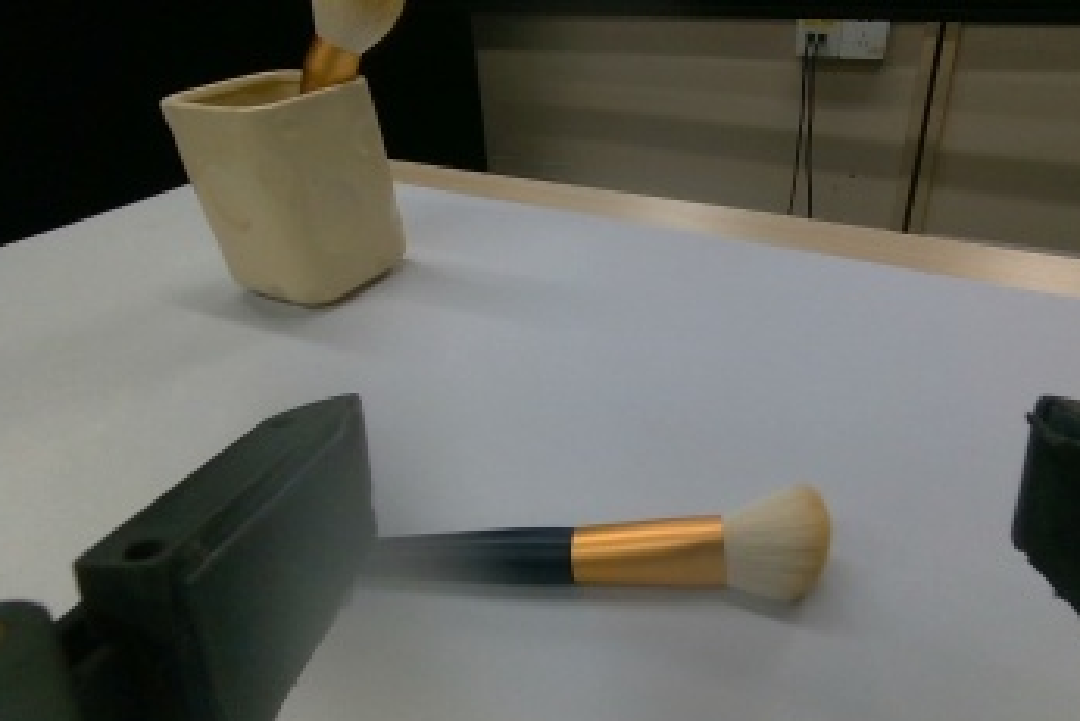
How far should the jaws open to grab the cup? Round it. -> 4 in
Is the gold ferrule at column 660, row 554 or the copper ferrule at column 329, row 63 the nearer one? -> the gold ferrule
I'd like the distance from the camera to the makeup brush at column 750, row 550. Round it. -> 8 in
